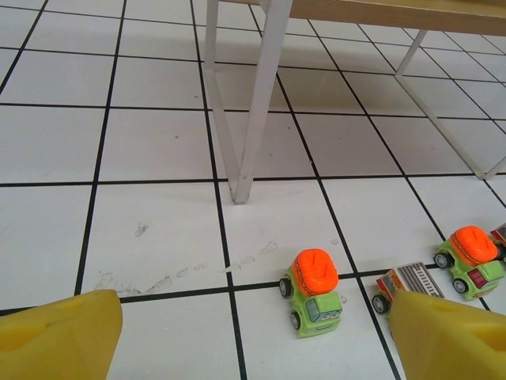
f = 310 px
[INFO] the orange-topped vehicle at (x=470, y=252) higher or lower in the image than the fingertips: higher
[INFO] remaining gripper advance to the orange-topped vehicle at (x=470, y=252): 124 mm
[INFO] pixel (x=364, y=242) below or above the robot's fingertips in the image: above
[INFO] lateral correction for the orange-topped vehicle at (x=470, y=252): right
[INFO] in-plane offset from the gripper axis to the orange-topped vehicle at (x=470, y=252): right 165 mm; down 75 mm
